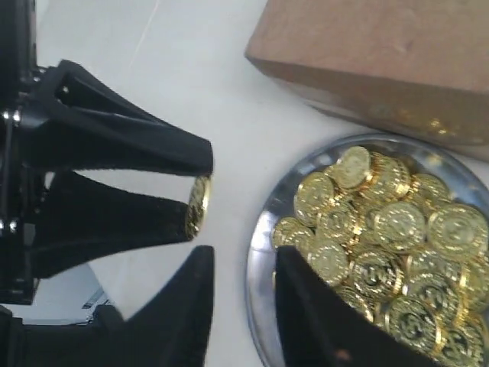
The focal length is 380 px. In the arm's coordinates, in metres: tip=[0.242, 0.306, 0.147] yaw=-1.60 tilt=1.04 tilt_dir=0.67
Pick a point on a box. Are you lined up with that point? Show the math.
Box: pixel (399, 66)
Going straight down, the gripper lands at: (440, 293)
Error right in the image ≈ 0.030 m, after correcting for the viewing angle (in raw pixels, the point is left of the landing spot)
Error up in the image ≈ 0.100 m
Image right, in the arm's axes = (cos(yaw), sin(yaw)) = (cos(-1.60), sin(-1.60)) = (-0.029, -1.000)
Image up, in the arm's axes = (-sin(yaw), cos(yaw)) = (1.000, -0.029)
Move = error right · image right + error up · image up = 0.030 · (-0.029, -1.000) + 0.100 · (1.000, -0.029) = (0.099, -0.033) m
Goal = tip + move = (0.242, 0.306) + (0.099, -0.033) = (0.341, 0.273) m
Length of the move = √(0.099² + (-0.033)²) = 0.104 m
Lined up (within 0.02 m)? 0.104 ≥ 0.02, so no
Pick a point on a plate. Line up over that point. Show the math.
Plate: pixel (430, 160)
Going straight down, the gripper lands at: (440, 293)
Error right in the image ≈ 0.004 m
Error up in the image ≈ 0.087 m
Image right, in the arm's axes = (cos(yaw), sin(yaw)) = (cos(-1.60), sin(-1.60)) = (-0.029, -1.000)
Image up, in the arm's axes = (-sin(yaw), cos(yaw)) = (1.000, -0.029)
Move = error right · image right + error up · image up = 0.004 · (-0.029, -1.000) + 0.087 · (1.000, -0.029) = (0.087, -0.007) m
Goal = tip + move = (0.242, 0.306) + (0.087, -0.007) = (0.329, 0.299) m
Length of the move = √(0.087² + (-0.007)²) = 0.087 m
Lined up before moving (within 0.02 m)? 0.087 ≥ 0.02, so no
